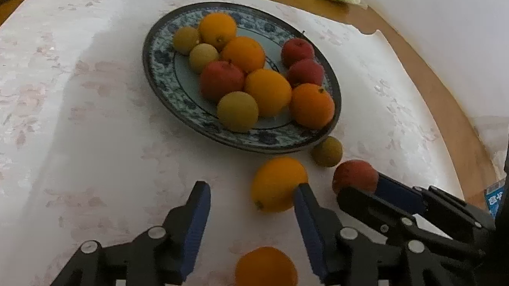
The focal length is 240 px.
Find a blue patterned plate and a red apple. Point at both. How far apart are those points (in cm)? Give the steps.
Blue patterned plate: pixel (174, 81), depth: about 16.4 cm
Red apple: pixel (221, 78), depth: about 15.1 cm
Gap across the image: about 3.7 cm
Depth gap = 16.4 - 15.1 = 1.3 cm
Straight-line distance = sqrt(gap across the image^2 + depth gap^2) = sqrt(3.7^2 + 1.3^2) = 3.9 cm
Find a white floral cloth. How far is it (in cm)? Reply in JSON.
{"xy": [70, 152], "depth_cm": 11.6}
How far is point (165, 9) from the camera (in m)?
0.223
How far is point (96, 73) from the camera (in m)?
0.151
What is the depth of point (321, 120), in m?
0.168
